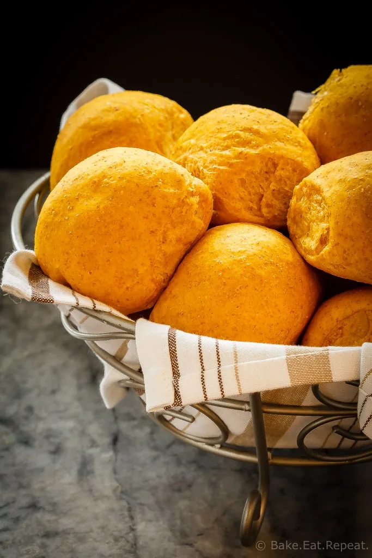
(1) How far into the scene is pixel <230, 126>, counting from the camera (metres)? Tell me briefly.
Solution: Pixel <230, 126> appears at a camera distance of 0.339 m.
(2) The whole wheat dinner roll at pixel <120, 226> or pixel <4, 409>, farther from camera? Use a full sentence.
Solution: Seen from the camera, of the whole wheat dinner roll at pixel <120, 226> and pixel <4, 409> the further one is pixel <4, 409>.
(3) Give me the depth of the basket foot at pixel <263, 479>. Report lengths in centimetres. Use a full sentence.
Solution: Relative to the camera, the basket foot at pixel <263, 479> sits at a depth of 32.1 cm.
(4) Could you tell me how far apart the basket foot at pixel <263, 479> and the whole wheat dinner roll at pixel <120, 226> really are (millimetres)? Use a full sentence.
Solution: The estimated distance from the whole wheat dinner roll at pixel <120, 226> to the basket foot at pixel <263, 479> is 118 mm.
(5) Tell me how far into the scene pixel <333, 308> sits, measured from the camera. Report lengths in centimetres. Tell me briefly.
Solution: Pixel <333, 308> has a depth from the camera of 30.9 cm.
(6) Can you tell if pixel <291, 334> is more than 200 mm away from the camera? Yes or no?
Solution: yes
